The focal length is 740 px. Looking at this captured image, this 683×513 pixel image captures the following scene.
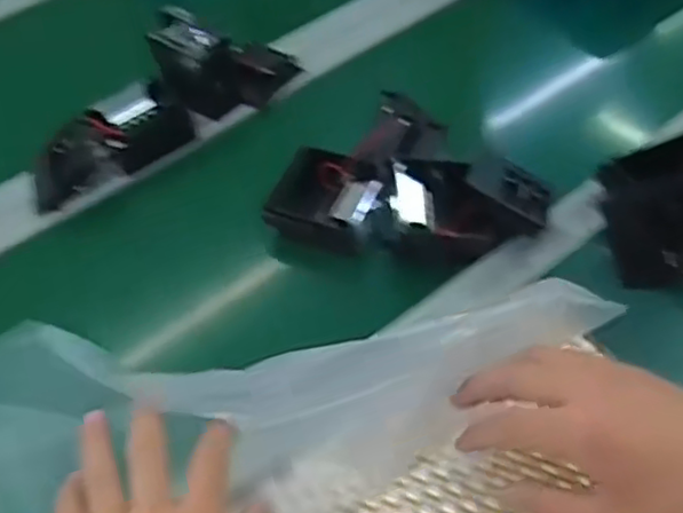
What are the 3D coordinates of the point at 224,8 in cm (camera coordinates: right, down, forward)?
(-19.4, -41.1, 121.6)

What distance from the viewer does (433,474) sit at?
0.478 m

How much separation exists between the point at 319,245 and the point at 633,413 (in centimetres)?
34.7

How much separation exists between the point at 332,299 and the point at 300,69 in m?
0.262

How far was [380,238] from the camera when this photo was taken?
2.053 ft

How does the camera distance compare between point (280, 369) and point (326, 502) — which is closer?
point (280, 369)

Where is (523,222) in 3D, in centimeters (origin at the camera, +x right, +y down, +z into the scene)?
(15.0, -2.8, 60.4)

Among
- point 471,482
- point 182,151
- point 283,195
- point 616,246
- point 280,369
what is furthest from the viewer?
point 182,151

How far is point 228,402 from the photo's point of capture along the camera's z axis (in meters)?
0.392

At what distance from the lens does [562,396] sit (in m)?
0.399

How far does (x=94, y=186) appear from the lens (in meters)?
0.725

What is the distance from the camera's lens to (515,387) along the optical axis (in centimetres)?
41.8

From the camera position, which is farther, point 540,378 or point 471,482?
point 471,482

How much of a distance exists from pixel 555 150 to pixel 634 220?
1.239 m

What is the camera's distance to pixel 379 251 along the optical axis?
25.62 inches

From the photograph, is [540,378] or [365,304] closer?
[540,378]

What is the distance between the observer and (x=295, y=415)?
0.393 m

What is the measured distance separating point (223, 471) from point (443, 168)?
1.113 feet

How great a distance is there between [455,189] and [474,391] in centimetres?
25.5

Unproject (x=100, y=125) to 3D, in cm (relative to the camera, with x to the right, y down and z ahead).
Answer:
(-24.4, -13.3, 74.7)

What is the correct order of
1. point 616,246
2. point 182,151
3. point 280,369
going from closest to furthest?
point 280,369, point 616,246, point 182,151

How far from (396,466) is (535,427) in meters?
0.112

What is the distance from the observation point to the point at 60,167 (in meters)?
0.730
